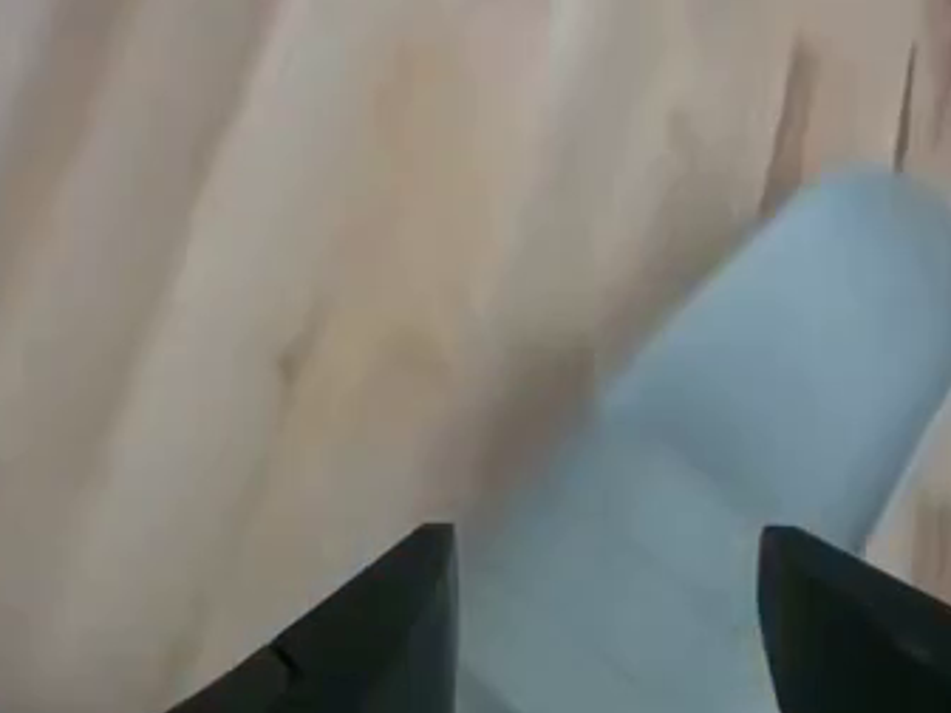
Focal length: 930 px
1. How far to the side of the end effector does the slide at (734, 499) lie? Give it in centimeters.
right by 4.4
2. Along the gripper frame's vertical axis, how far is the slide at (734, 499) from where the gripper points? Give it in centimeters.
down by 6.2
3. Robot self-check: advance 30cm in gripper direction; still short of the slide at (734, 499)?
nope
